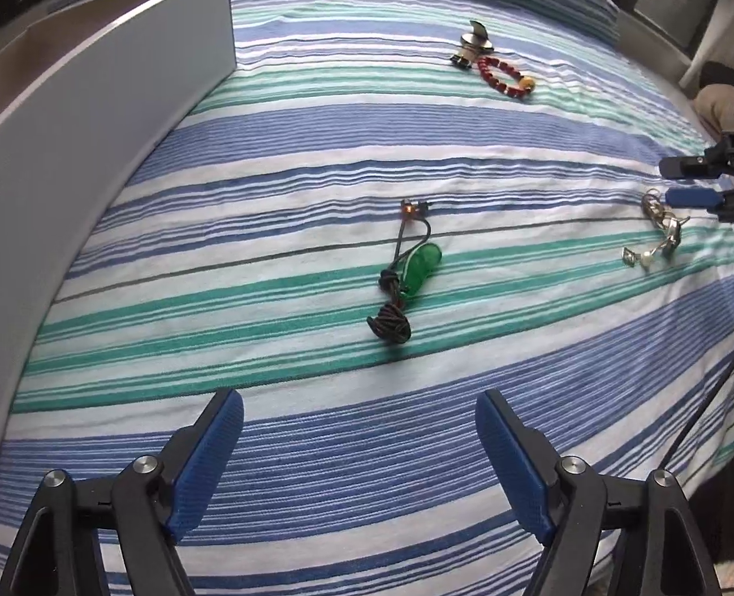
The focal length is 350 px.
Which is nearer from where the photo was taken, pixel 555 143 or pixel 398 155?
pixel 398 155

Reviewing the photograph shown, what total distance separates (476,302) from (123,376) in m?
0.173

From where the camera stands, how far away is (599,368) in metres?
0.159

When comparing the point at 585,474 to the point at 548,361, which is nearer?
the point at 585,474

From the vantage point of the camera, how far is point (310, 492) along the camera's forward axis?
0.397 feet

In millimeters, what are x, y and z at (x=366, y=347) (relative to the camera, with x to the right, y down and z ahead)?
(0, 21, 151)

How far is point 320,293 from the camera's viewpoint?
159mm

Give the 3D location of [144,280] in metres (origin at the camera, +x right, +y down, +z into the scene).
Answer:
(-0.112, -0.009, 0.150)

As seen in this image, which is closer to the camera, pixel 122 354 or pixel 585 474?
pixel 585 474

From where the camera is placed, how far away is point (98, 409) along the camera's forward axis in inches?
4.71

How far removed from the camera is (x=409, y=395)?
0.470ft

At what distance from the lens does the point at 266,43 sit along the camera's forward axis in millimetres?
266

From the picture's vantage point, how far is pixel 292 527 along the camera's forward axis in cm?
11.4

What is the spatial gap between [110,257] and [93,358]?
0.188 feet

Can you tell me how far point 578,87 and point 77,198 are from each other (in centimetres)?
49.9

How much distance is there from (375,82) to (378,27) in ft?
0.464

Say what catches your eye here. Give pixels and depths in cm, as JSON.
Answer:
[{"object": "grey box", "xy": [78, 152], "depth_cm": 12.5}]

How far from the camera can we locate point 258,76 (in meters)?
0.235
